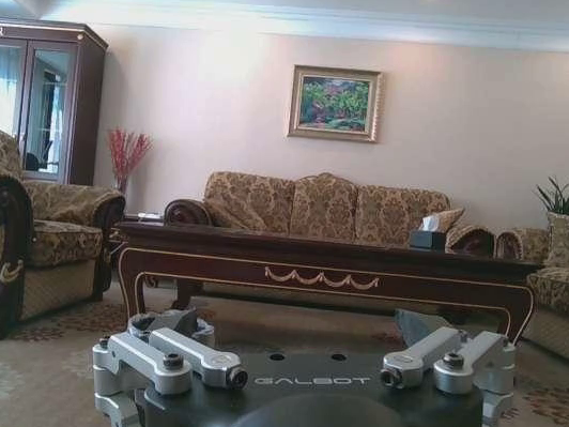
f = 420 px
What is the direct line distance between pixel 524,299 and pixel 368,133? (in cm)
around 236.4cm
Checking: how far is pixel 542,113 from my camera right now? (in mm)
around 3659mm
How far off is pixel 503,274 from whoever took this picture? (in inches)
around 63.5in
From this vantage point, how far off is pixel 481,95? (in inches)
around 145.4in
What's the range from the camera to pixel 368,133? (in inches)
around 146.8in
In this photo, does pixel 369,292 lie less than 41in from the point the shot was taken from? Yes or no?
no
